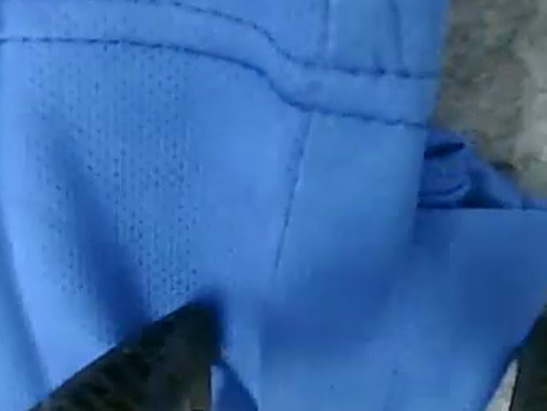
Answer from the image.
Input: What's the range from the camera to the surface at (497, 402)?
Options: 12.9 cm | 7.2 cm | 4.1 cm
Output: 12.9 cm
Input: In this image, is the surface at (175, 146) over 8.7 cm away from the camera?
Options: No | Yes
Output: Yes
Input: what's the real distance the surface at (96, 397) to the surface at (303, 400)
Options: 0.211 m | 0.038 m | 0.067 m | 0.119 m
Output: 0.038 m
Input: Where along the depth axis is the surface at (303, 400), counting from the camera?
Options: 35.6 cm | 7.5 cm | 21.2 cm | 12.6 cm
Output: 12.6 cm
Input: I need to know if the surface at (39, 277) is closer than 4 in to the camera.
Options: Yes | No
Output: No
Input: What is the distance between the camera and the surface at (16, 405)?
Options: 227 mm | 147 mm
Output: 147 mm
